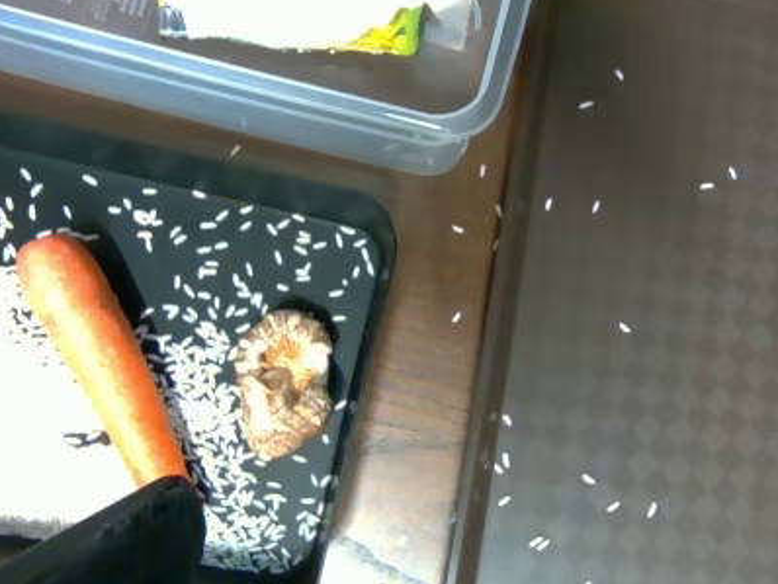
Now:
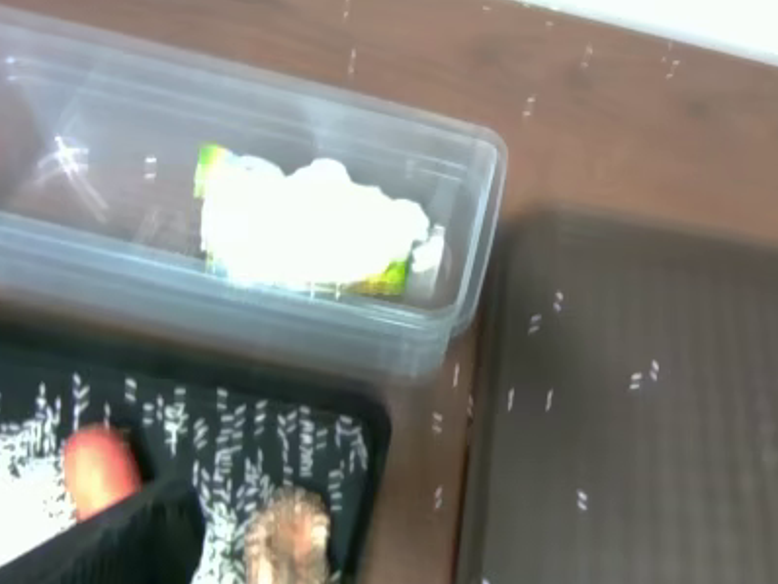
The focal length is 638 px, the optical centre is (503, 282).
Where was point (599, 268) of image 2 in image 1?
[675, 31]
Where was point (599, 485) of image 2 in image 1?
[646, 310]
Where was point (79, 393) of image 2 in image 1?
[31, 192]
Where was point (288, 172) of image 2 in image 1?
out of view
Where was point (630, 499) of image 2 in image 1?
[681, 328]
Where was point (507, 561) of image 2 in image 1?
[532, 389]
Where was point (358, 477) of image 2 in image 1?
[364, 295]
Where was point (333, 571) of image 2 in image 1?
[336, 401]
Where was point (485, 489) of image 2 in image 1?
[512, 312]
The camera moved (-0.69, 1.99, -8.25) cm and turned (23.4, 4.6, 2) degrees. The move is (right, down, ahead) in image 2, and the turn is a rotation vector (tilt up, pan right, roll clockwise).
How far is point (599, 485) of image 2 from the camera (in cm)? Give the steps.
Match in image 1: (646, 310)
Lens distortion: small
With the camera's turn undone = (646, 310) rotated by (-23.4, -4.6, -2) degrees = (611, 584)
Shift in y = 584 - 485 = 99 px
Pixels from centre = 584 - 282 = 302 px
Depth = (focal length × move down - pixels from centre × move ahead) / shift = (638 × 1.99 - 302 × (-8.25)) / 99 = (1269.62 - (-2491.5)) / 99 = 3761.12 / 99 = 38.0 cm
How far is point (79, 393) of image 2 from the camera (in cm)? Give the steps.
Match in image 1: (31, 192)
Lens distortion: small
With the camera's turn undone = (31, 192) rotated by (-23.4, -4.6, -2) degrees = (-70, 480)
Shift in x = -70 - 79 = -149 px
Pixels from centre = -70 - 503 = -573 px
Depth = (focal length × move right - pixels from centre × move ahead) / shift = (638 × (-0.69) - (-573) × (-8.25)) / (-149) = (-440.22 - 4727.25) / (-149) = -5167.47 / (-149) = 34.7 cm
